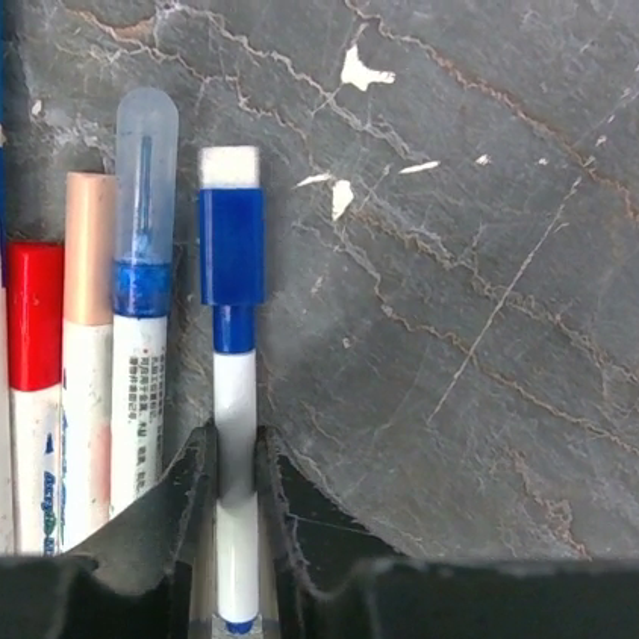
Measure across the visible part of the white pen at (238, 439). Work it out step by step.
Real size ≈ 11.0 cm
Opposite edges: (229, 146), (244, 632)
Size in pixels = √((244 − 229)² + (632 − 146)²) = 486 px
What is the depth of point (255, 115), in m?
0.13
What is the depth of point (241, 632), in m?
0.16
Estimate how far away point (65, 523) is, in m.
0.15
